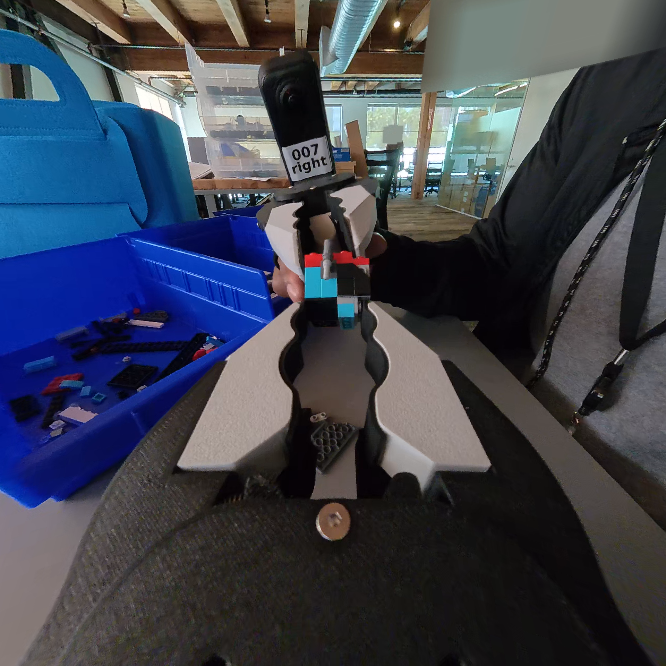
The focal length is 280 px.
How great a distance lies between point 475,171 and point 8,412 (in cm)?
626.2

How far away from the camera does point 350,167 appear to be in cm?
144.9

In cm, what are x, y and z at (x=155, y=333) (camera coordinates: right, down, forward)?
(-23.2, 0.1, 36.6)

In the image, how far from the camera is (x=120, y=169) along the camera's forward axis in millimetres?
420

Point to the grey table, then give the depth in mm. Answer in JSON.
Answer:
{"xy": [500, 385], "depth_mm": 284}

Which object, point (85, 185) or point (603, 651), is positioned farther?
point (85, 185)

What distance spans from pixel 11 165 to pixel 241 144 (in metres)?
1.278

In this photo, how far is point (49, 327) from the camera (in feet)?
1.157

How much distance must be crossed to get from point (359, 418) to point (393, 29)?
730.4 centimetres

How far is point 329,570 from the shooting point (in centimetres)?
4.5

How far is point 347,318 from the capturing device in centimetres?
13.1

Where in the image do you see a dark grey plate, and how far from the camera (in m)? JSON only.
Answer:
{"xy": [333, 440], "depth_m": 0.221}

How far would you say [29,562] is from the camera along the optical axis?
6.25 inches

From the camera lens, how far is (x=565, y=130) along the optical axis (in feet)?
0.931

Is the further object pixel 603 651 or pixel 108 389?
pixel 108 389

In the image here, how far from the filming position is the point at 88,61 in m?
4.917

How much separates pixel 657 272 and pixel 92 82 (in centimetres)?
793.6

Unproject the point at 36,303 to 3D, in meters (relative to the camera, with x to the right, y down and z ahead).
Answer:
(-0.359, -0.036, 0.338)

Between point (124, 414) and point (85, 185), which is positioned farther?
point (85, 185)
